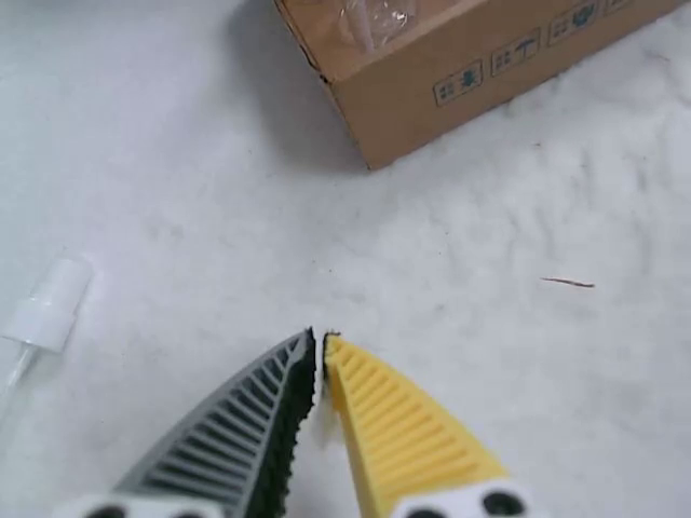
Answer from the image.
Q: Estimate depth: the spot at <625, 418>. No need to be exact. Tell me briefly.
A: Estimated at 5 inches.
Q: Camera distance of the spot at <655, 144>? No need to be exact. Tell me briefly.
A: Roughly 6 inches.
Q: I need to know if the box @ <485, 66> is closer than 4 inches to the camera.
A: no
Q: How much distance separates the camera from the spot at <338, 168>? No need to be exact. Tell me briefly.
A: Estimated at 8 inches.
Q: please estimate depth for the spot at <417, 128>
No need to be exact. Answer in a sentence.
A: Its depth is about 7 inches.
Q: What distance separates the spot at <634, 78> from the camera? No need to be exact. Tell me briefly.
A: 7 inches from the camera.
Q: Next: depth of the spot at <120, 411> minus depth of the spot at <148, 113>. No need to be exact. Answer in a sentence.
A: My estimate is -2 inches.
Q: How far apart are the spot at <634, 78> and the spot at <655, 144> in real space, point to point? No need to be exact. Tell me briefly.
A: Somewhere around 1 inch.
